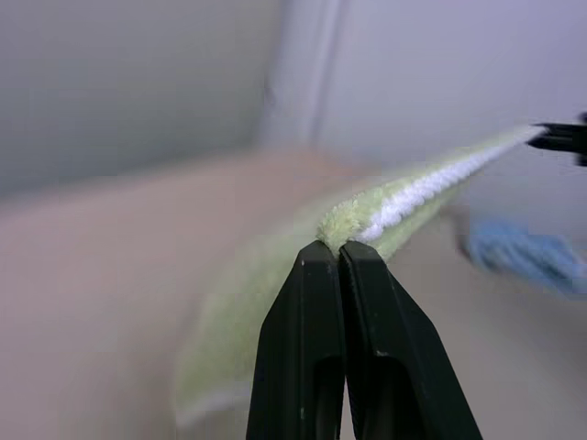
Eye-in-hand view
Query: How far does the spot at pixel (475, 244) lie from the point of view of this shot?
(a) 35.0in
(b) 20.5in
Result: b
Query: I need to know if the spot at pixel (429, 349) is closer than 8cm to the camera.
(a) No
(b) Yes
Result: b
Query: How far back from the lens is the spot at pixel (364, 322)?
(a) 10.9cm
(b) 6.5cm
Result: b
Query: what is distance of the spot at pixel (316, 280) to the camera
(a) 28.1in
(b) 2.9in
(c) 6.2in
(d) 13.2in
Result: b
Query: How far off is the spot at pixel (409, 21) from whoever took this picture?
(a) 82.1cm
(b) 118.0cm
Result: a
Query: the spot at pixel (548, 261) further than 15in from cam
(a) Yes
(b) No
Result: a
